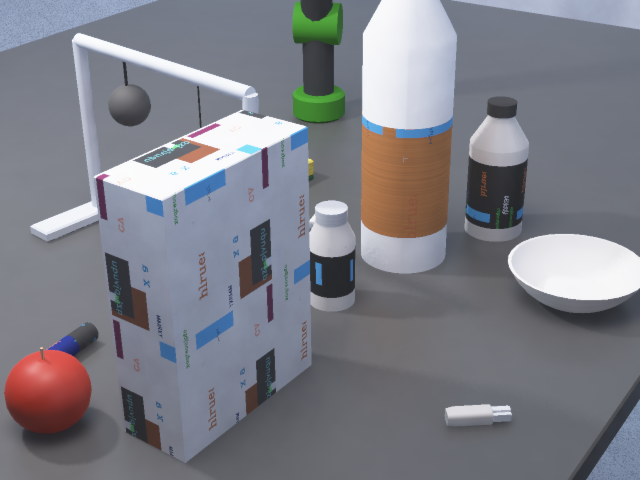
**Question:** Give me the range from the camera to the plug seen at (476, 415).
**Answer:** Approx. 82.0 cm

**Question:** What's the z-distance of point (395, 255) from the camera?
**Answer:** Approx. 103.7 cm

**Question:** Answer this for the image: the box seen at (207, 277) closer to the camera than the bottle seen at (497, 174)?
**Answer:** Yes

**Question:** Compare the depth of point (368, 210) and point (457, 155). Which is farther?
**Answer:** Point (457, 155)

**Question:** How much further from the lens than point (87, 265) is point (581, 108)?
**Answer:** Approx. 39.0 cm

**Question:** What's the depth of point (405, 145) in this frame?
**Answer:** Approx. 98.1 cm

**Question:** distance point (368, 210) and the bottle seen at (497, 174)
**Answer:** Approx. 14.3 cm

